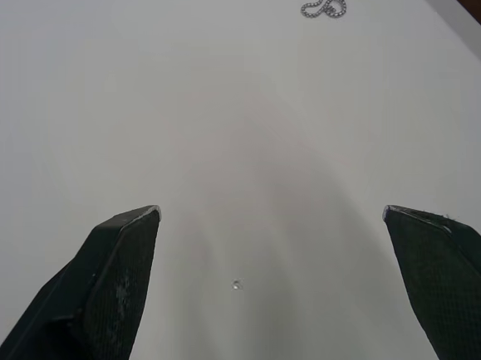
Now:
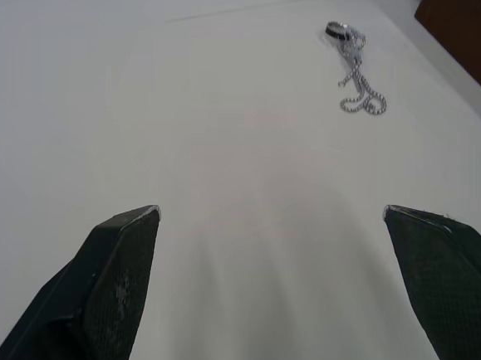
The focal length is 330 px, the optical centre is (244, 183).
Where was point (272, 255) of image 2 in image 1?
[249, 160]
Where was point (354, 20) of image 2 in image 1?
out of view
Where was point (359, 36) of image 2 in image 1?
out of view
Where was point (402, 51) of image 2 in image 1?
out of view
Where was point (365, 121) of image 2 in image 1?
[326, 26]
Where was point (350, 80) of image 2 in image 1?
out of view
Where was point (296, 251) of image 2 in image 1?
[271, 154]
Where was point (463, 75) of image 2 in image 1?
out of view
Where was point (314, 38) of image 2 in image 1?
out of view
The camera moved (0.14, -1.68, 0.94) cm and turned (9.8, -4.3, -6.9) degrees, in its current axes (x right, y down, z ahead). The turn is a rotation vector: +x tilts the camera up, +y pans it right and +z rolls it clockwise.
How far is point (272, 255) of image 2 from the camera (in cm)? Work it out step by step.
In image 1: (249, 160)
Lens distortion: small
Without the rotation = (249, 160) rotated by (-9.8, 4.3, 6.9) degrees = (273, 219)
Shift in y = 219 − 255 = -36 px
Pixels from centre = 219 − 183 = 36 px
Depth = (focal length × move down − pixels from centre × move ahead) ÷ shift = (330 × (-1.68) − 36 × 0.94) ÷ (-36) = (-554.4 − 33.84) ÷ (-36) = -588.24 ÷ (-36) = 16.3 cm
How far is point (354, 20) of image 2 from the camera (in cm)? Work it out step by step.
In image 1: out of view, so can't triangulate
Depth ≈ 27.2 cm
